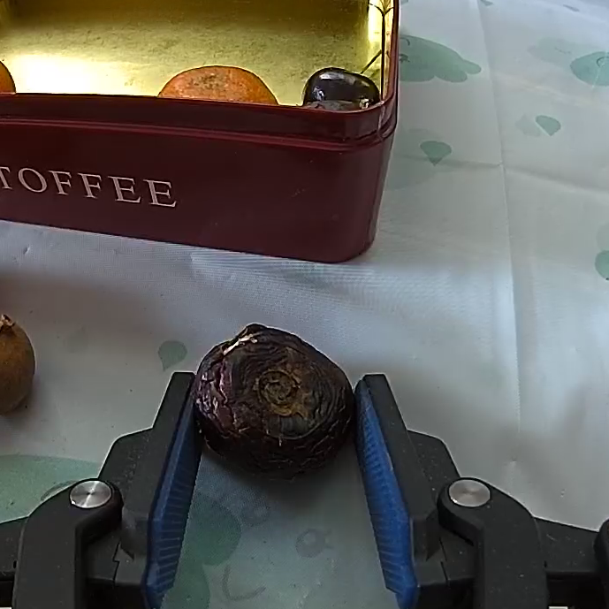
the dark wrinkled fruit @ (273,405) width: 3.4 cm
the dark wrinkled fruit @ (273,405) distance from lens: 10.8 cm
